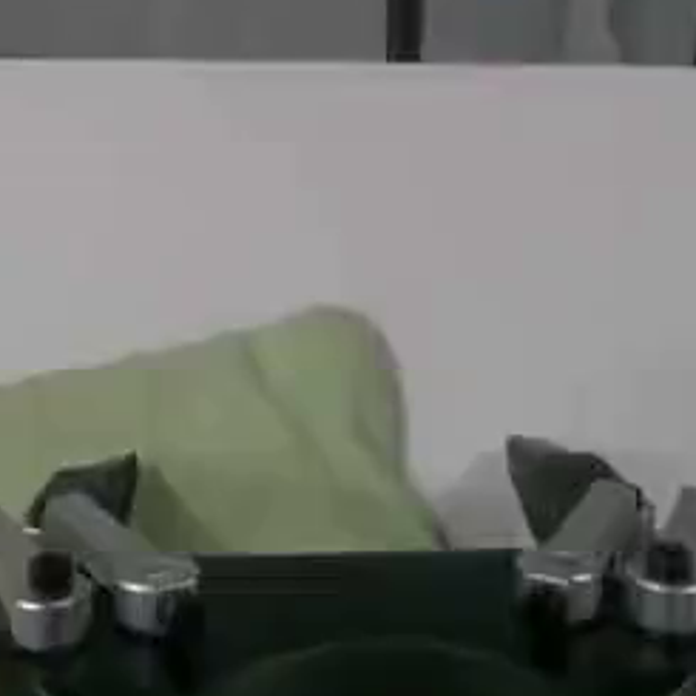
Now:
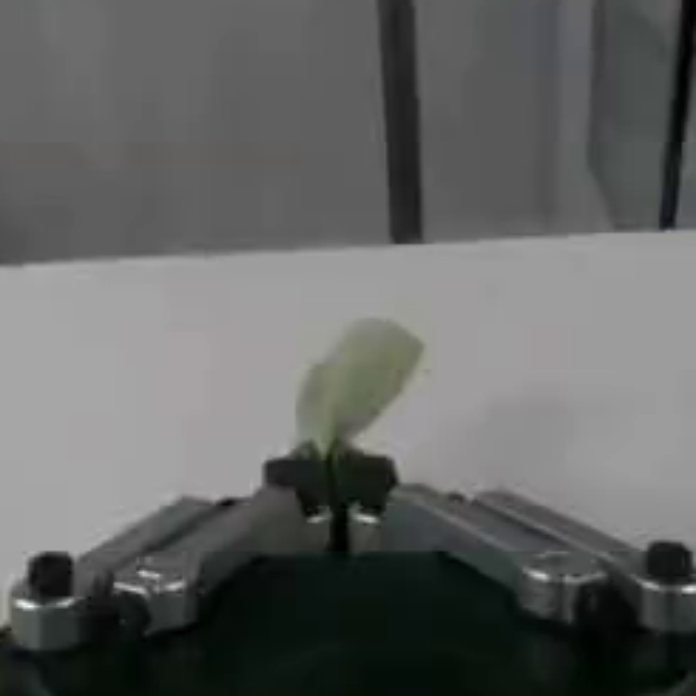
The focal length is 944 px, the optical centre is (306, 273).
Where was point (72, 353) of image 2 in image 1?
[9, 172]
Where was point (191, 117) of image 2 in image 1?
out of view
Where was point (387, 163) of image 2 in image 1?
[386, 3]
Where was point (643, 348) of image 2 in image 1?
out of view
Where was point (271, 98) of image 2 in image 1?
out of view
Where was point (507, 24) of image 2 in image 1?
out of view
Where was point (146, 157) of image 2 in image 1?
out of view
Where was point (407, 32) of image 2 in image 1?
out of view
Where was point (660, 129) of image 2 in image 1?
out of view
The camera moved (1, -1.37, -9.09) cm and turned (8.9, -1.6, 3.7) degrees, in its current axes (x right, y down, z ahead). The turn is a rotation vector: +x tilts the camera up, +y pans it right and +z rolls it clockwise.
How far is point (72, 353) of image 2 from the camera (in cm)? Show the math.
Same point in image 1: (9, 172)
Lens distortion: small
With the camera's turn undone = (9, 172) rotated by (-8.9, 1.6, -3.7) degrees = (37, 337)
Shift in x = 37 - 72 = -35 px
Pixels from centre = 37 - 306 = -269 px
Depth = (focal length * move right - pixels from centre * move ahead) / shift = (944 * 1 - (-269) * (-9.09)) / (-35) = (944 - 2445.21) / (-35) = -1501.21 / (-35) = 42.9 cm
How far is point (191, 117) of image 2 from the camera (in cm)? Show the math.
Same point in image 1: out of view, so can't triangulate
Depth ~ 177.1 cm
